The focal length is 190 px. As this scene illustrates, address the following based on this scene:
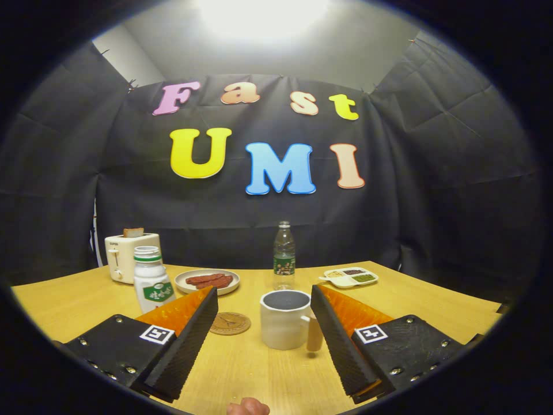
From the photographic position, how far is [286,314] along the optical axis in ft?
0.643

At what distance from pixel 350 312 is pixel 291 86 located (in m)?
1.353

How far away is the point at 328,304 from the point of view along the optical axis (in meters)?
0.107

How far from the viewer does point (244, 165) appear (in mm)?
892

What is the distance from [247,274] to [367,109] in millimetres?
1401

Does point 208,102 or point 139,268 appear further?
point 208,102

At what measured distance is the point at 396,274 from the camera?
0.538 meters

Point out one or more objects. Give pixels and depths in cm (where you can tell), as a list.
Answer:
- clear bottle (284,256)
- round coaster (230,323): 26.3 cm
- white cup (286,320): 19.5 cm
- toaster (125,253): 37.9 cm
- white bottle (152,278): 19.2 cm
- divided dish (351,278): 51.2 cm

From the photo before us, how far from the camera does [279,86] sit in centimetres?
99.1

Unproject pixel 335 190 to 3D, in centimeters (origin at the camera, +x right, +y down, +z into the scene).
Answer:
(31.3, -10.5, 96.4)

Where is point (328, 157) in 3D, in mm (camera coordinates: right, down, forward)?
(287, -319, 980)

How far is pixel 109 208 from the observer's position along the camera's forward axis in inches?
27.71

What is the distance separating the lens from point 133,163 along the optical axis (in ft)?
2.495

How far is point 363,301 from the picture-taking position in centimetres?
35.7

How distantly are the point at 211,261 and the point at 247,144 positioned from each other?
0.677 m

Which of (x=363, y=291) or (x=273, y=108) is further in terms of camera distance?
(x=273, y=108)

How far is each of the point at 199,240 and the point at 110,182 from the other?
0.646m

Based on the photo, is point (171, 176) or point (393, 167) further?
point (393, 167)
